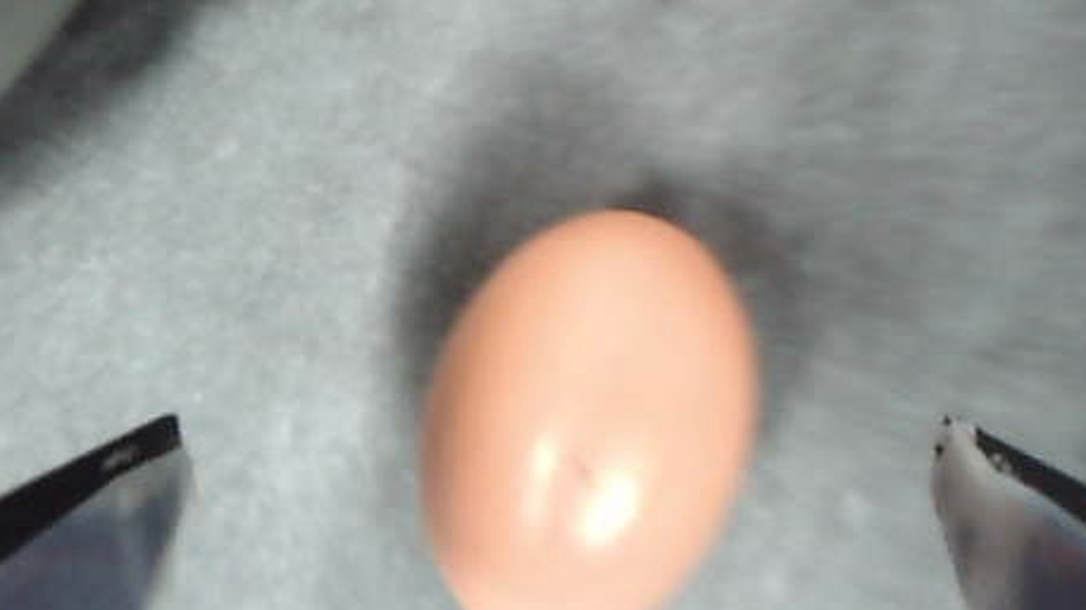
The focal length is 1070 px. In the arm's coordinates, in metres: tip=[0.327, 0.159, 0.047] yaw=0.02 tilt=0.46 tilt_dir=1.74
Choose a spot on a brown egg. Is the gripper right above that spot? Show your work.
Brown egg: pixel (591, 406)
Spot straight below the gripper: (568, 440)
Gap right in the image ≈ 0.003 m
Gap up in the image ≈ 0.005 m
Image right, in the arm's axes = (cos(yaw), sin(yaw)) = (cos(0.02), sin(0.02)) = (1.000, 0.020)
Image up, in the arm's axes = (-sin(yaw), cos(yaw)) = (-0.020, 1.000)
Move = gap right × image right + gap up × image up = 0.003 × (1.000, 0.020) + 0.005 × (-0.020, 1.000) = (0.003, 0.005) m
Target = tip + move = (0.327, 0.159) + (0.003, 0.005) = (0.330, 0.164) m
Length of the move = √(0.003² + 0.005²) = 0.006 m
Lined up (within 0.02 m)? 0.006 < 0.02, so yes
